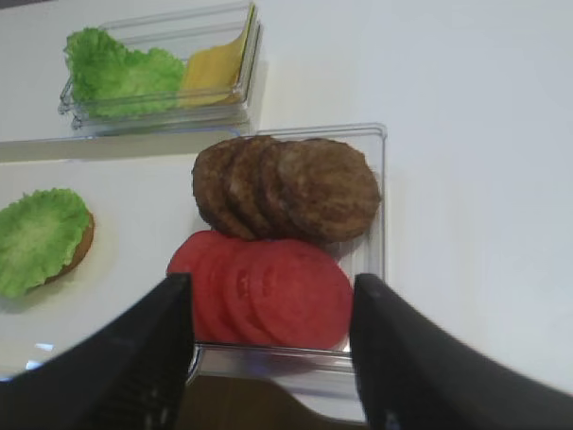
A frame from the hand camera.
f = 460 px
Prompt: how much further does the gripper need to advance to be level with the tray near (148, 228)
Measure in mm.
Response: 298 mm

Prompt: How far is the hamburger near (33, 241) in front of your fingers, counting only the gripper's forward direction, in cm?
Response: 29.2 cm

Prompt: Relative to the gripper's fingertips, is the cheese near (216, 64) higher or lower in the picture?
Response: Higher

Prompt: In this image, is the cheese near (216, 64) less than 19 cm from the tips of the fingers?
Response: No

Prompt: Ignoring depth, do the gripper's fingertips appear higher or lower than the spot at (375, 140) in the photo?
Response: Lower

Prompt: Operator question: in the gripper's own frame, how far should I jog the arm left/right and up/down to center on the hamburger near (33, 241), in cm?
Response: 22.2 cm left, 11.8 cm down

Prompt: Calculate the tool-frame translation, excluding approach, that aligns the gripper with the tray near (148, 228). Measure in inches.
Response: 4.5 in left, 4.2 in down

